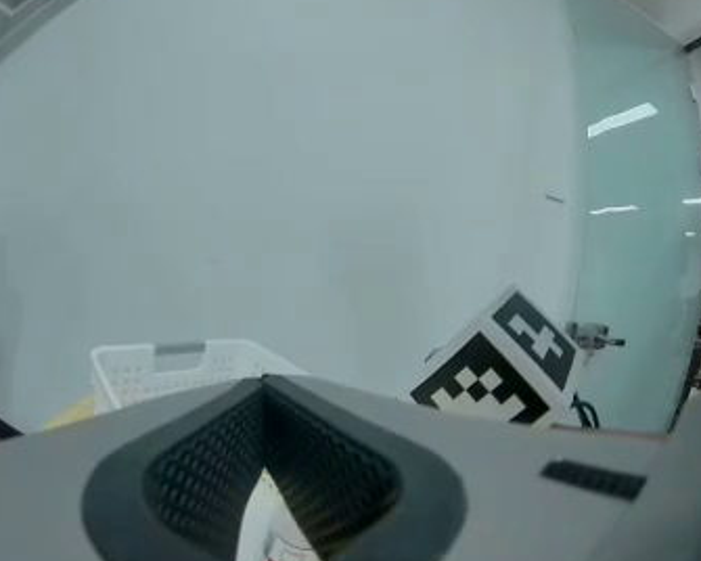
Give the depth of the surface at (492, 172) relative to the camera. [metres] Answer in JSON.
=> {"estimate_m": 0.972}
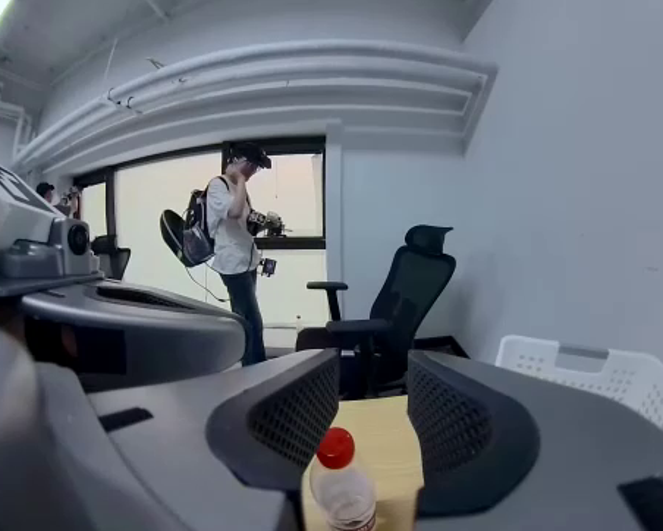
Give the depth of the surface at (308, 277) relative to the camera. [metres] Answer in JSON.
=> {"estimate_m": 1.950}
